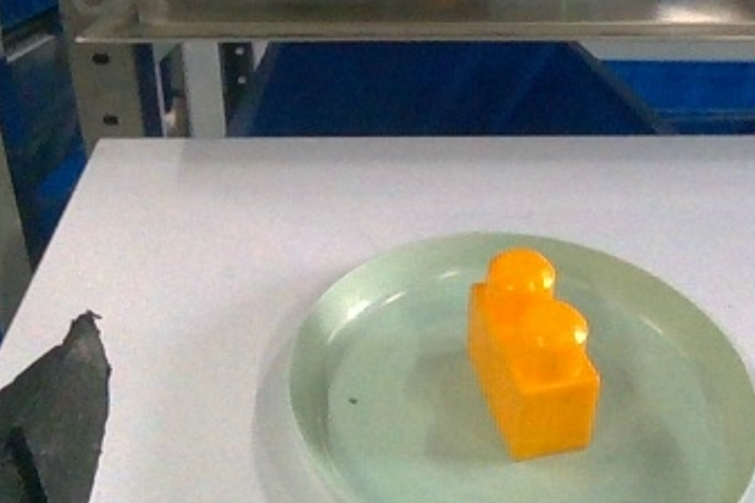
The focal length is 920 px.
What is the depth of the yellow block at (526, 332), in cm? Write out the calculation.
Real size ~ 7.7 cm
Opposite edges: (510, 251), (552, 453)
Apparent size = sqrt((552 - 510)**2 + (453 - 251)**2) = 206 px
Distance from the camera = focal length * real size / apparent size = 920 * 7.7 / 206 = 34.4 cm
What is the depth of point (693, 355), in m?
0.383
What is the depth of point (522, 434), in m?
0.334
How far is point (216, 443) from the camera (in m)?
0.352
